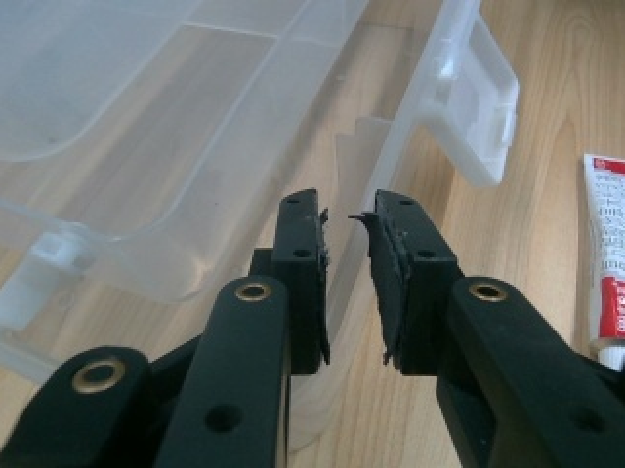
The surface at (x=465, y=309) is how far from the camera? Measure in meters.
0.070
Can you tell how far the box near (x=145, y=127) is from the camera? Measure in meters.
0.286
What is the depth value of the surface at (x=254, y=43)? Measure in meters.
0.331
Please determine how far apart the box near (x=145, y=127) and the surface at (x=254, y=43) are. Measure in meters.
0.112
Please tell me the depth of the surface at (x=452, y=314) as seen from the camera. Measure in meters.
0.074
